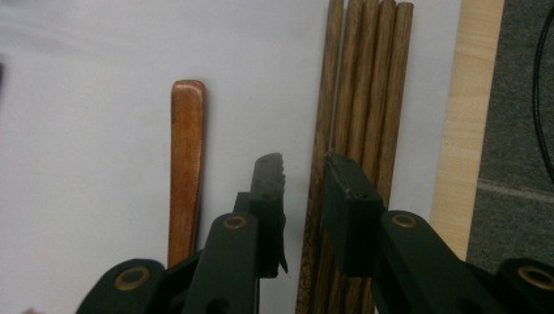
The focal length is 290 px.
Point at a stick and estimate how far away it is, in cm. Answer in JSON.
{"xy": [190, 89], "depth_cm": 12.7}
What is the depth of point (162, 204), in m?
0.13
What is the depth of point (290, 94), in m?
0.13
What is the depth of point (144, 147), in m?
0.14
